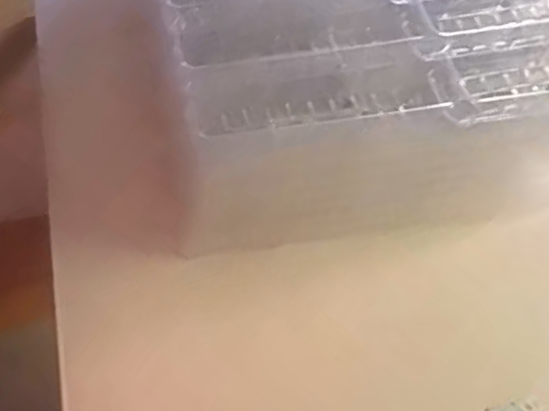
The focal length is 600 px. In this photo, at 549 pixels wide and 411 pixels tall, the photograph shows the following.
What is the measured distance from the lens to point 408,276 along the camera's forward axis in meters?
0.526

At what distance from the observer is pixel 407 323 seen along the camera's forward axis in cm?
51.9

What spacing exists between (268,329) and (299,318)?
0.026 metres

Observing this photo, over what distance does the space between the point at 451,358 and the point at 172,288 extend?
21.9cm

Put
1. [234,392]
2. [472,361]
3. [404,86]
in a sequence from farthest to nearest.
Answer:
[472,361] → [234,392] → [404,86]

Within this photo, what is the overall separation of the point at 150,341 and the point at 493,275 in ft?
0.931

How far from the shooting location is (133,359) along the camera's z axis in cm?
46.3

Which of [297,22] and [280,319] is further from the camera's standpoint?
[280,319]

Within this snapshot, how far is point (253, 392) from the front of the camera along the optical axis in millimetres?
473

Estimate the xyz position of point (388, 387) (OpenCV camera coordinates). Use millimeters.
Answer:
(79, 132, 502)

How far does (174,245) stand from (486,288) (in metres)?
0.253

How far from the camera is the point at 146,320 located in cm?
47.1

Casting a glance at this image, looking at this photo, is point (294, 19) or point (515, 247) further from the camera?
point (515, 247)

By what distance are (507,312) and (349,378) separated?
14.2 cm

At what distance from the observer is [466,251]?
1.787ft

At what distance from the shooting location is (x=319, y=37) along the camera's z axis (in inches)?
16.81

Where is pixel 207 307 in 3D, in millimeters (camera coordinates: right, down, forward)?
(-55, 78, 481)

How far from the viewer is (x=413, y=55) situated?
16.71 inches

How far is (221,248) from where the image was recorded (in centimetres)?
48.5

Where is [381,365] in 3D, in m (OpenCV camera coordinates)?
(0.075, 0.117, 0.505)

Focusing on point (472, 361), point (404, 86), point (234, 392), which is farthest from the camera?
point (472, 361)

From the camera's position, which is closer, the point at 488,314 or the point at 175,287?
the point at 175,287

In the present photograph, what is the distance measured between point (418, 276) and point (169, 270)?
0.200m
